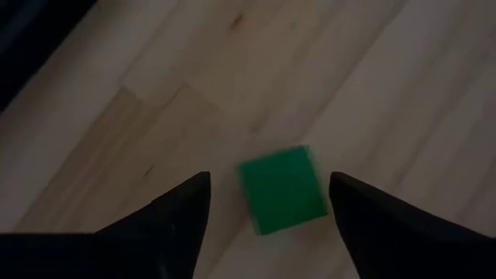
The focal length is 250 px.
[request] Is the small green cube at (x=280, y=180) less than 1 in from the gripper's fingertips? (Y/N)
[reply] Y.
